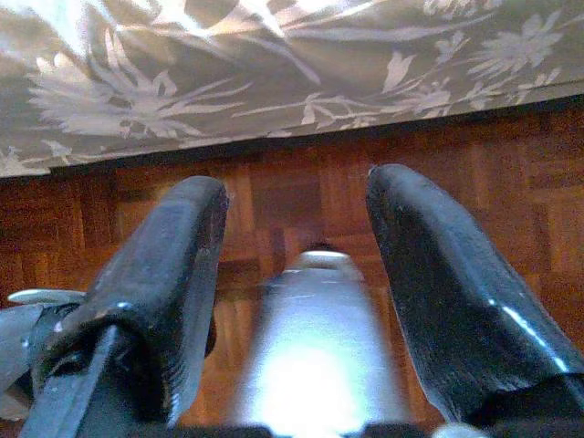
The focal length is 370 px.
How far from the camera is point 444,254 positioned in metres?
0.06

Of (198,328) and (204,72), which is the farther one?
(204,72)

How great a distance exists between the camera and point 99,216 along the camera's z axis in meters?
0.75

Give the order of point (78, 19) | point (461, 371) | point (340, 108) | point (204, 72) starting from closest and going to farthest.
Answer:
1. point (461, 371)
2. point (78, 19)
3. point (204, 72)
4. point (340, 108)

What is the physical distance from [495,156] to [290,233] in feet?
1.42

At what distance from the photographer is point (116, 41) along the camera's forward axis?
1.019 ft

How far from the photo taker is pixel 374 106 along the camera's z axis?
48.6 centimetres

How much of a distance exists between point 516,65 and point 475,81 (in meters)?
0.04

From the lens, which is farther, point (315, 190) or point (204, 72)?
point (315, 190)

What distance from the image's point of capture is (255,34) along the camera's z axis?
321 mm

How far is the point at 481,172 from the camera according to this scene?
28.06 inches

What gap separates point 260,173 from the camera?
717mm

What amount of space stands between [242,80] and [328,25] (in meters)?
0.11

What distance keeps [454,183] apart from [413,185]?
706 mm

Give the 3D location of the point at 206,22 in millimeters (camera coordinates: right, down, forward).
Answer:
(-69, -164, 307)

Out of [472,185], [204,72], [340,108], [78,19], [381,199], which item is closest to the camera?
[381,199]

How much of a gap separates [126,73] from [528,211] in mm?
738

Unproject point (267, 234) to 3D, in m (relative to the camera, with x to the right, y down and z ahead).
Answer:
(-0.042, 0.036, 0.721)

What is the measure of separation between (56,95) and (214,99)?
0.505ft

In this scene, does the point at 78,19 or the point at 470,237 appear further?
the point at 78,19

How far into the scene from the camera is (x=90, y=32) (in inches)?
11.96

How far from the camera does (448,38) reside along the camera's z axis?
366mm

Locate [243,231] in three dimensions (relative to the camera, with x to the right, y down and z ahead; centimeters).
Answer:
(-9.1, 3.0, 72.3)
